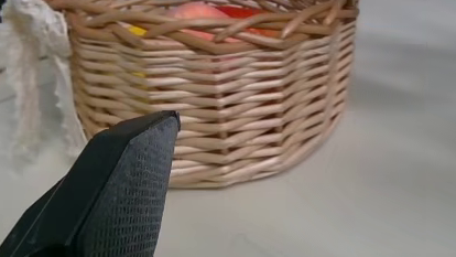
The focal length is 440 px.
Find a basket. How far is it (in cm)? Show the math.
Location: (220, 83)
Edges: (2, 8), (357, 8)
Apparent size = 357 - 2 = 355 px
Actual size ≈ 18.9 cm
Depth = focal length · actual size / apparent size = 440 · 18.9 / 355 = 23.4 cm
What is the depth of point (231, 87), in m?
0.22
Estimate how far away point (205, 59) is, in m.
0.21
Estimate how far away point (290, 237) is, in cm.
21.7
